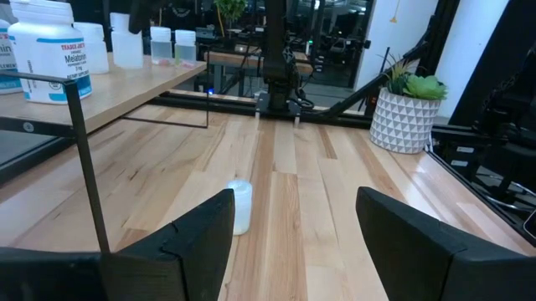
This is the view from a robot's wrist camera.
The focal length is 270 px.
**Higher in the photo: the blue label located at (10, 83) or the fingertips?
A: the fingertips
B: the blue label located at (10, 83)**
B: the blue label located at (10, 83)

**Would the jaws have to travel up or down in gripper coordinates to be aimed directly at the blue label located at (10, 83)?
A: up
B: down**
A: up

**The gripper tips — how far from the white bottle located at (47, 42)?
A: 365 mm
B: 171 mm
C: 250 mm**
C: 250 mm

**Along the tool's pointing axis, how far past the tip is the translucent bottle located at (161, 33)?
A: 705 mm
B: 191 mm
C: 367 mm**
C: 367 mm

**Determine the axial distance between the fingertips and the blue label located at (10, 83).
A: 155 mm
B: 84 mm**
A: 155 mm

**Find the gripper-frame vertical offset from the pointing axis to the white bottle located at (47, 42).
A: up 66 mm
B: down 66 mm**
A: up 66 mm

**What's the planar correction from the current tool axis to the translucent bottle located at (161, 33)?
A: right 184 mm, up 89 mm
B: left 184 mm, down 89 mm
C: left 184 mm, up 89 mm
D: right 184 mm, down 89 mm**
C: left 184 mm, up 89 mm

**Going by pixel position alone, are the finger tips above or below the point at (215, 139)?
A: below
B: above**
A: below

